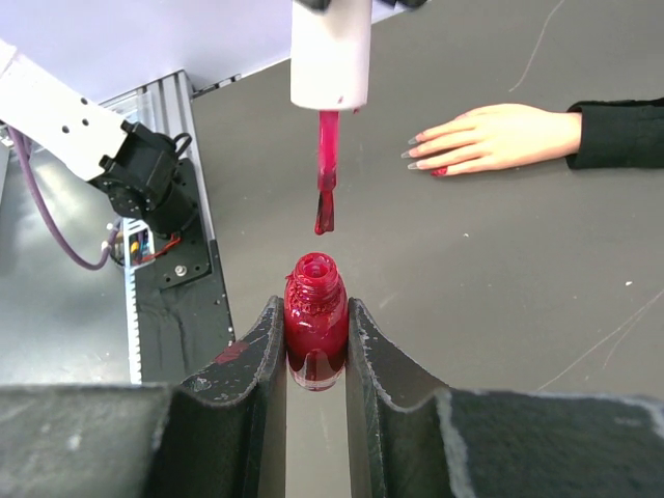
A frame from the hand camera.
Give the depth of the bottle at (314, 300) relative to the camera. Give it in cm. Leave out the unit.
11.4
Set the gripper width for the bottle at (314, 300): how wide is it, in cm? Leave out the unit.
1.8
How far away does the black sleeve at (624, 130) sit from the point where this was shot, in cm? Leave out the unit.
41.9
